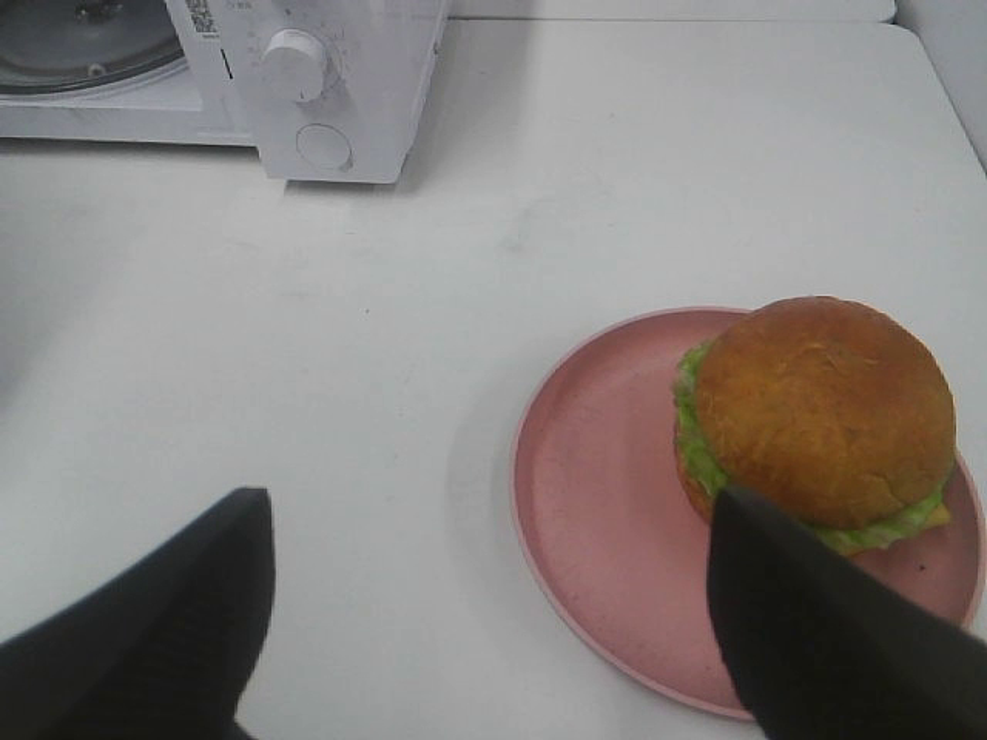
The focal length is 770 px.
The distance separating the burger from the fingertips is 22.9 cm.
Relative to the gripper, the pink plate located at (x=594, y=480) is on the right.
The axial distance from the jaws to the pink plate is 23.3 cm.
